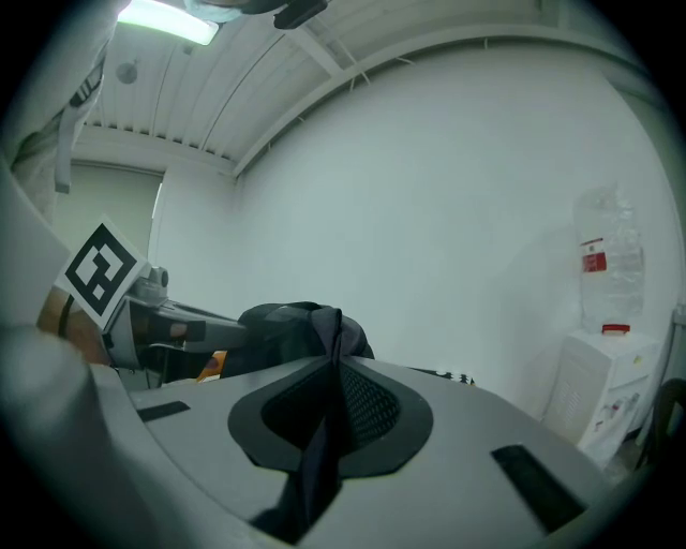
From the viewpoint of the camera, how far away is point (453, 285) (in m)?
0.612

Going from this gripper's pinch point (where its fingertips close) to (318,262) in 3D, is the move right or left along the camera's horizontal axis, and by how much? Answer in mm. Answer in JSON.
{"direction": "left", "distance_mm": 136}

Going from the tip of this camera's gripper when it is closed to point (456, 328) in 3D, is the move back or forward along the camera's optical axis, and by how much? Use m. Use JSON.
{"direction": "forward", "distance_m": 0.487}

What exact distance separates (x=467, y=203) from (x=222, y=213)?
2.349m

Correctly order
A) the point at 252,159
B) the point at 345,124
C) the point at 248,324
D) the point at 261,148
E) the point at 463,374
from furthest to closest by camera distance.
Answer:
the point at 252,159 > the point at 261,148 > the point at 345,124 > the point at 463,374 > the point at 248,324

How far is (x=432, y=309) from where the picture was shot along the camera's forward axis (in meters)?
0.660

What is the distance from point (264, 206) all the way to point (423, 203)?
1513 mm

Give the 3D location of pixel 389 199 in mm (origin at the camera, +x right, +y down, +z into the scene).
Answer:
(259, -395, 793)

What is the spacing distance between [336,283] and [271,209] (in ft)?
3.429

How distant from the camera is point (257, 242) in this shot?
157.9cm

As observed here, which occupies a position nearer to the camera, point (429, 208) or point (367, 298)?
point (429, 208)

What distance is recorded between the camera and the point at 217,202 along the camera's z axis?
1636 mm

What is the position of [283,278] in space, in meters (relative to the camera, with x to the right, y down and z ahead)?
(-0.463, 0.030, 1.272)

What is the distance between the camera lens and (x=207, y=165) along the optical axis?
152.1 centimetres

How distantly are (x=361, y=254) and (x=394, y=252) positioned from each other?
18.5 cm

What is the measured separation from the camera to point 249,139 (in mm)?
1439

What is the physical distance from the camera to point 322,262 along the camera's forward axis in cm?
104.3

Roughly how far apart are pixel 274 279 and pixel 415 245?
1.134 metres

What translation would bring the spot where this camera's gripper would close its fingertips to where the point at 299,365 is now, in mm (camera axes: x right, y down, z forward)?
(-19, 4, -14)

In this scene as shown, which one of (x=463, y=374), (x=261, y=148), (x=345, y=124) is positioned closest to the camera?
(x=463, y=374)

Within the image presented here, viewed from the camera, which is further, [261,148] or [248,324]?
[261,148]

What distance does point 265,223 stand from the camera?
1499 mm

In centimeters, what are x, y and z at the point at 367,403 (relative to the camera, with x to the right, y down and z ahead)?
(1.5, 7.2, 7.5)

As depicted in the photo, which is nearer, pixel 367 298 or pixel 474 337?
pixel 474 337

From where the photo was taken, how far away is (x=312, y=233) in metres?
1.103

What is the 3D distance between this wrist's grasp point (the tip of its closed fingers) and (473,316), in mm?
731

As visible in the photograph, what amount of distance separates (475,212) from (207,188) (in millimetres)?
2591
